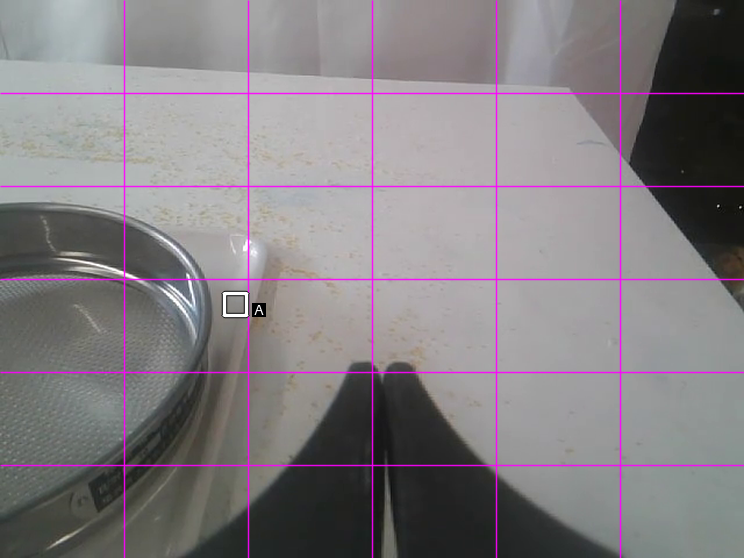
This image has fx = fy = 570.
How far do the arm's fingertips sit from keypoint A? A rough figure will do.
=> Roughly 25 cm
